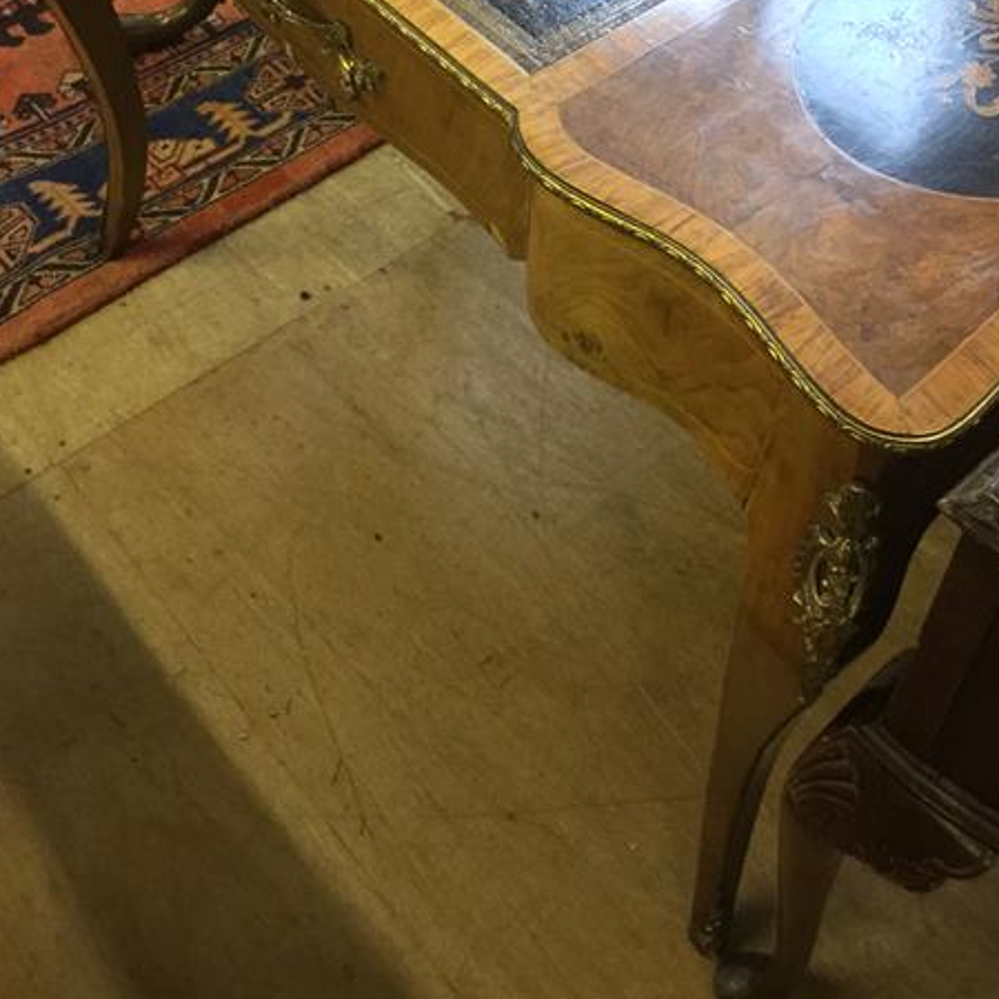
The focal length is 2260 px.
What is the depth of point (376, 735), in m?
2.480
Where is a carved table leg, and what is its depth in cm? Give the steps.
Pixel: (798, 624)
Endpoints: (695, 944), (851, 442)
Size in the image = √((851 - 695)² + (944 - 442)²) = 526 px
Actual size ≈ 42.5 cm
Distance from the camera = focal length × actual size / size in the image = 2260 × 42.5 / 526 = 182.6 cm
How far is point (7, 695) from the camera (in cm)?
252.7
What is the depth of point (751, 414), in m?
1.813
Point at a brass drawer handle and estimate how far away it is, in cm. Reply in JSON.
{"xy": [318, 25], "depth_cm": 209.5}
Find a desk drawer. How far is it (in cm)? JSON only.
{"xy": [340, 41], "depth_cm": 208.6}
